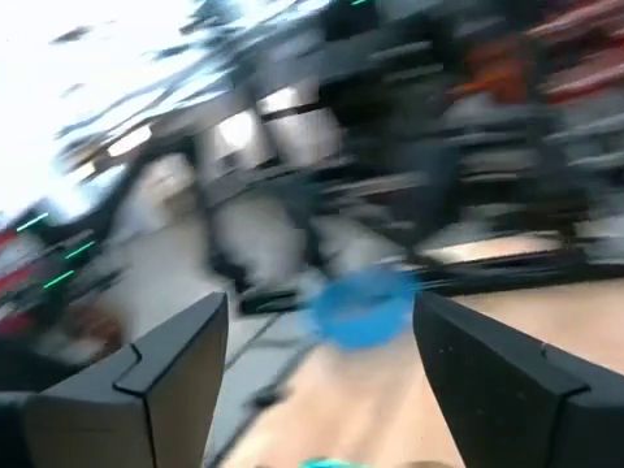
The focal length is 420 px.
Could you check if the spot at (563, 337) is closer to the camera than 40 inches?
yes
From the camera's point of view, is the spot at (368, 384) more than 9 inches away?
yes
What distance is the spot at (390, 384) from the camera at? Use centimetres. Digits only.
51.8
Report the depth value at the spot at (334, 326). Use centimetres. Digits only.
58.7
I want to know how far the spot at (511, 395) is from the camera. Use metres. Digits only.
0.071
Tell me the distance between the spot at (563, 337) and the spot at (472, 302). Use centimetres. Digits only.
14.4
